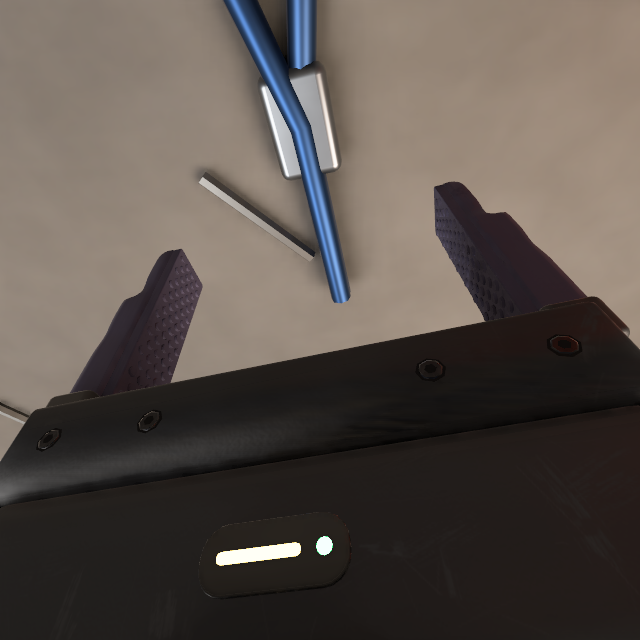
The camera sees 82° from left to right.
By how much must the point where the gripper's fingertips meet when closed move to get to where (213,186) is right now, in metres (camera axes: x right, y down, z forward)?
(-0.066, -0.057, 0.096)

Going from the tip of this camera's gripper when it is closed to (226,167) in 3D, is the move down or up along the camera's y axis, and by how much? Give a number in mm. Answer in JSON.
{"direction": "up", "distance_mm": 70}

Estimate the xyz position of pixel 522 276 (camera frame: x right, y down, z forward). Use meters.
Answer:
(0.049, -0.010, 0.088)

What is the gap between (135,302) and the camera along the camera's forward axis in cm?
12.4

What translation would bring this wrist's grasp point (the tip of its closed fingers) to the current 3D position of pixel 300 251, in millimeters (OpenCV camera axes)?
(-10, -20, 132)

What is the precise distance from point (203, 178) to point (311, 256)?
9.3 centimetres

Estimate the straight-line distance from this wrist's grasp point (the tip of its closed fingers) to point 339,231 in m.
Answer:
0.138

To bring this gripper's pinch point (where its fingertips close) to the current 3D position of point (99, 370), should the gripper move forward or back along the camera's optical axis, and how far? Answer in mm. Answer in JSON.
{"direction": "back", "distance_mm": 48}

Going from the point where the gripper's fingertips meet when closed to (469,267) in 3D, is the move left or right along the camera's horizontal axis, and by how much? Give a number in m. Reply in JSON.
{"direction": "right", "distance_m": 0.051}

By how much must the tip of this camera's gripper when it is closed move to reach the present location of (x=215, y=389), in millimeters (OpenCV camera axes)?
(-15, 45, -81)

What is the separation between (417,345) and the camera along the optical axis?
6.5 cm

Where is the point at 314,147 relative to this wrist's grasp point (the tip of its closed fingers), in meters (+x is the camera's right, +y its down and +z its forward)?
(0.001, -0.071, 0.072)

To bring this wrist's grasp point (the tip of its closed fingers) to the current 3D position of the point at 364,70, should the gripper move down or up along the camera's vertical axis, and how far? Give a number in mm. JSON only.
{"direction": "up", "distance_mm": 112}

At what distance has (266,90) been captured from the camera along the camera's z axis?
204 millimetres

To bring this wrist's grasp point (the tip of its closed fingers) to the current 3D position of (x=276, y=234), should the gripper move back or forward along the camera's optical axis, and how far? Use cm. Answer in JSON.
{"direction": "forward", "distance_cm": 12.1}

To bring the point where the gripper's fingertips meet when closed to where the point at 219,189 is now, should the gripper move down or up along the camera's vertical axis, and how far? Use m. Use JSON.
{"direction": "up", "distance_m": 0.055}

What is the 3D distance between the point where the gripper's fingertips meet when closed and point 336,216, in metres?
0.132

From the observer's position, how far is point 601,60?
0.705 ft
